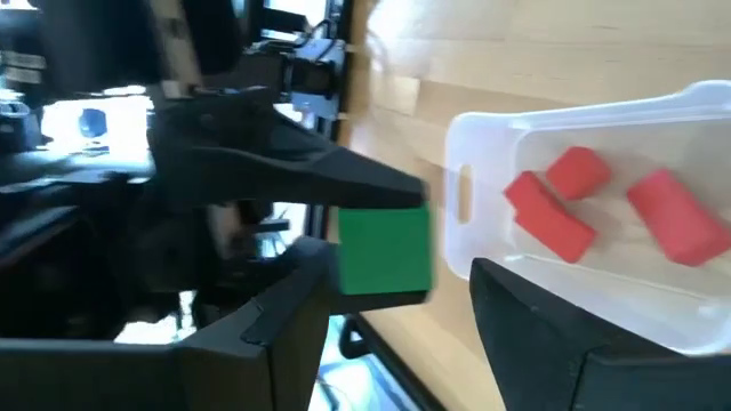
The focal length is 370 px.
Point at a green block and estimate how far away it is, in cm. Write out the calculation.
Pixel: (384, 234)
Endpoints: (340, 251), (431, 247)
Apparent size = √((431 - 340)² + (251 - 247)²) = 91 px
Physical size ≈ 3.0 cm
Distance = focal length · physical size / apparent size = 370 · 3.0 / 91 = 12.2 cm
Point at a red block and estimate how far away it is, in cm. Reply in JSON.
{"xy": [691, 234], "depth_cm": 22.9}
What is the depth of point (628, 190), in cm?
27.1
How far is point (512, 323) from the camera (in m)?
0.080
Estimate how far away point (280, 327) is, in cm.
6.5
